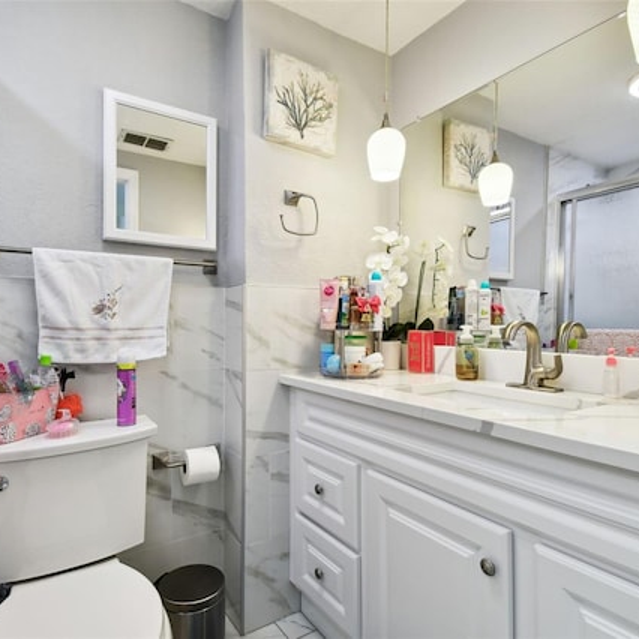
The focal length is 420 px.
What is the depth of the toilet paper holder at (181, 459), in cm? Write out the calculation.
Opposite edges: (150, 458), (220, 457)
True size ≈ 25.2 cm
Apparent size = sqrt((220 - 150)^2 + (458 - 457)^2) = 70 px
Distance = focal length * true size / apparent size = 420 * 25.2 / 70 = 151.2 cm
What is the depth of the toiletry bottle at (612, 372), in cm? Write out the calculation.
Opposite edges: (611, 347), (611, 397)
True size ≈ 13.6 cm
Apparent size = 397 - 347 = 50 px
Distance = focal length * true size / apparent size = 420 * 13.6 / 50 = 114.2 cm
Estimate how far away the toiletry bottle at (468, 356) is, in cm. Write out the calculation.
Opposite edges: (467, 324), (467, 380)
True size ≈ 19.9 cm
Apparent size = 380 - 324 = 56 px
Distance = focal length * true size / apparent size = 420 * 19.9 / 56 = 149.2 cm
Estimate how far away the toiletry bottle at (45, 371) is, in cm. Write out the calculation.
Opposite edges: (47, 354), (47, 387)
True size ≈ 10.0 cm
Apparent size = 387 - 354 = 33 px
Distance = focal length * true size / apparent size = 420 * 10.0 / 33 = 127.3 cm
